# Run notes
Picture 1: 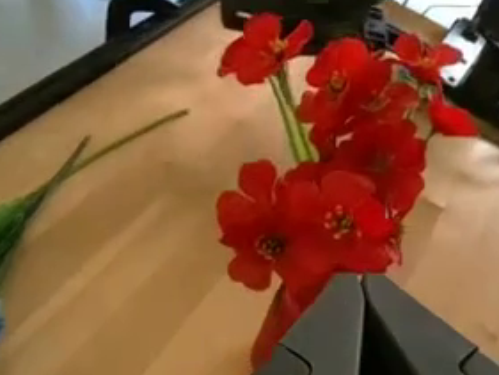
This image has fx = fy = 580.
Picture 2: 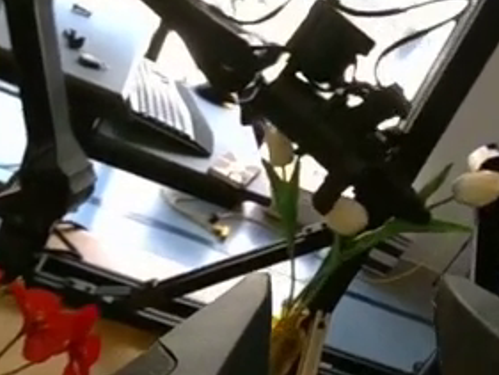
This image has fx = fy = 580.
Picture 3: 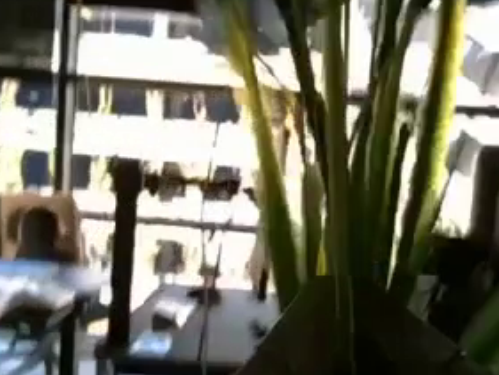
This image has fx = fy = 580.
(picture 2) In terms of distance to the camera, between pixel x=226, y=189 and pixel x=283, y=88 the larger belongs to pixel x=226, y=189.
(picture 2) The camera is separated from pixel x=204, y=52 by 57.7 cm.
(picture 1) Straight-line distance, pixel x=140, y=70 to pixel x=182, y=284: 27.7 cm.
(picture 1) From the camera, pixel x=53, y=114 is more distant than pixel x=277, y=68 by 32.0 cm.
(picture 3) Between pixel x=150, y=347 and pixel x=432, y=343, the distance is 121.1 cm.
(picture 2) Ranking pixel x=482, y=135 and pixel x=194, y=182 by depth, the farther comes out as pixel x=482, y=135.
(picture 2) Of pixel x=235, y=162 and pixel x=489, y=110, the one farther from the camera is pixel x=489, y=110.
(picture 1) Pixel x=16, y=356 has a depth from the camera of 41.3 cm.
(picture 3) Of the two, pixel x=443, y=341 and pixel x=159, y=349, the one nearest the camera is pixel x=443, y=341.
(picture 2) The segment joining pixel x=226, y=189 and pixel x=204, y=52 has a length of 56.4 cm.
